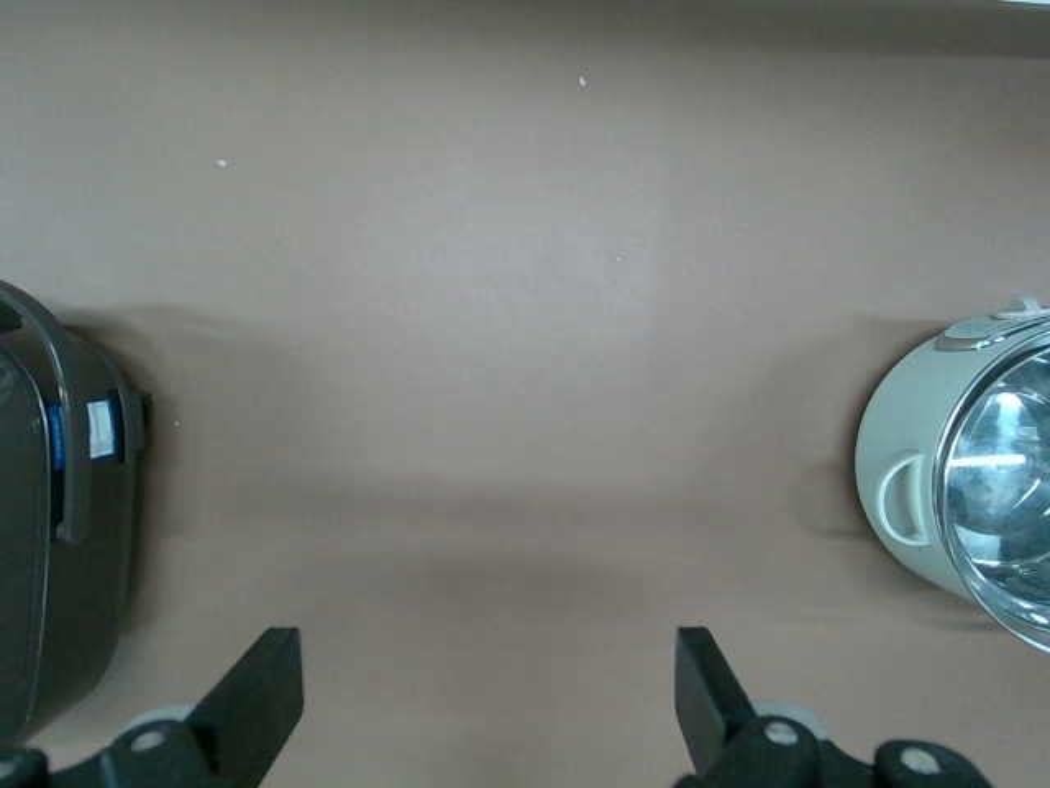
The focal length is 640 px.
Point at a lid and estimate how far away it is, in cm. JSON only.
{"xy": [993, 513], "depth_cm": 55.7}
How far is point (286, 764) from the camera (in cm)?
61.3
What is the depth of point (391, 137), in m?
0.57
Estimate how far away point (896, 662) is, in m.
0.61
